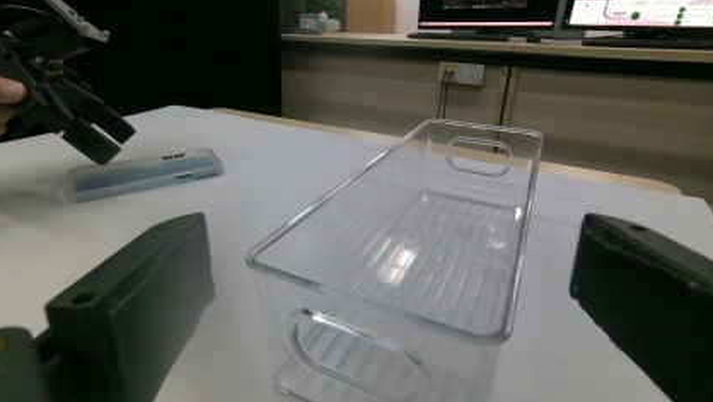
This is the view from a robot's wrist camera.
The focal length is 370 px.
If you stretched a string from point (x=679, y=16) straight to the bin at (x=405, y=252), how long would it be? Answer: ~170.5 centimetres
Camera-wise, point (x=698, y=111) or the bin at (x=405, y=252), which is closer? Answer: The bin at (x=405, y=252)
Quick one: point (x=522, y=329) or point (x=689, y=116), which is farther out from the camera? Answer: Point (x=689, y=116)
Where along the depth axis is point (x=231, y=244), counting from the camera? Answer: ~28.8 centimetres
